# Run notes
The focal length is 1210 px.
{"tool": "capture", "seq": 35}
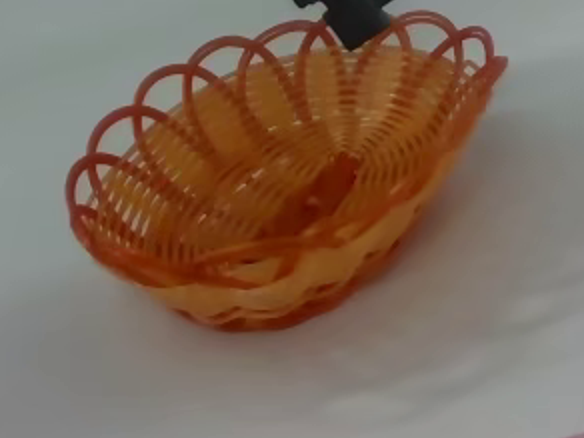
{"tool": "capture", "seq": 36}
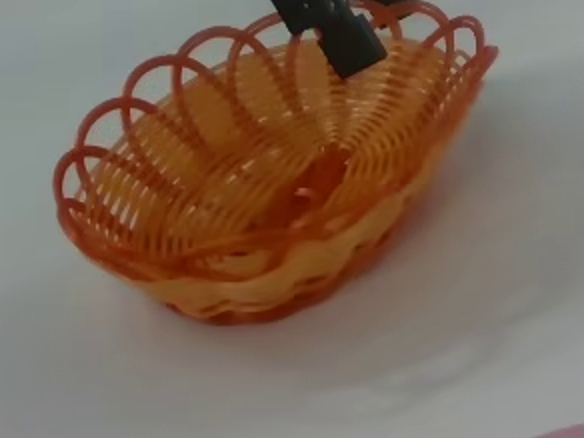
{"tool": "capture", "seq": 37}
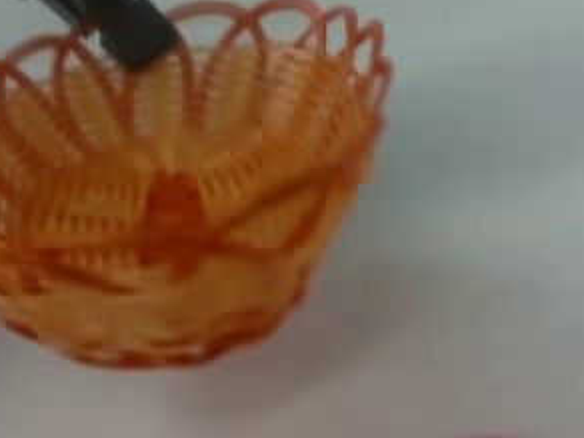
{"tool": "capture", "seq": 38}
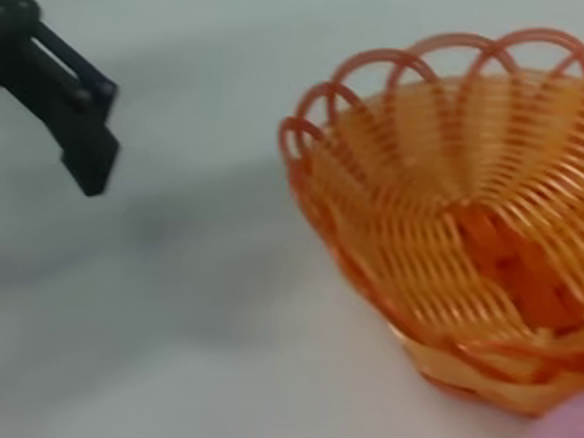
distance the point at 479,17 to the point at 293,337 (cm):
23
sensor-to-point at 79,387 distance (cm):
35
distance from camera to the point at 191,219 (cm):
42
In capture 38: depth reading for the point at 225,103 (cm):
50
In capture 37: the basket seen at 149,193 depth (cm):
39
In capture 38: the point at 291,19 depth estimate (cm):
57
